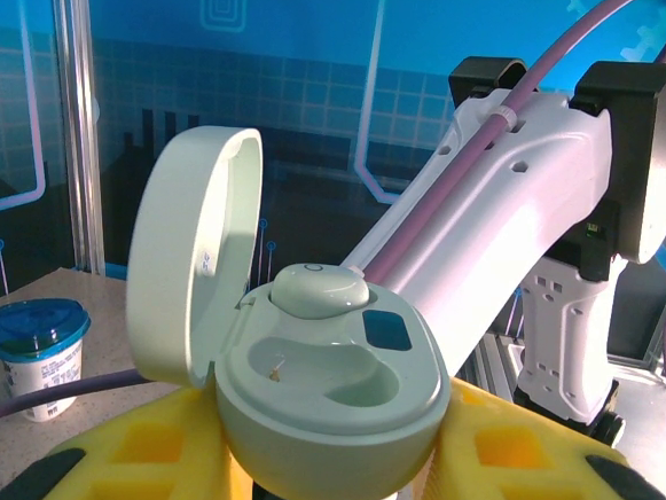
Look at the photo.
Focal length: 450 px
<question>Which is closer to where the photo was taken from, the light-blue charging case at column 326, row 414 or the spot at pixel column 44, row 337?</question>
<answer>The light-blue charging case at column 326, row 414 is closest.</answer>
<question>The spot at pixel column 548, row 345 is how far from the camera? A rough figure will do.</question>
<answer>Close to 33 cm.</answer>
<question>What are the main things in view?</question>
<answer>An open pale green earbud case held by yellow gripper fingers, a white robot arm, a tub with a blue lid, a cable and a blue patterned backdrop.</answer>
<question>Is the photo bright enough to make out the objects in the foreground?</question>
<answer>Yes, the foreground is well lit and its objects are easy to make out.</answer>
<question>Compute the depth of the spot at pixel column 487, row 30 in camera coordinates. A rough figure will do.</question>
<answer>62 cm from the camera.</answer>
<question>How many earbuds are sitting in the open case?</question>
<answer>One earbud</answer>
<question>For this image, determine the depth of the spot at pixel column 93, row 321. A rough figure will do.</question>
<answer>The camera is 66 cm from the spot at pixel column 93, row 321.</answer>
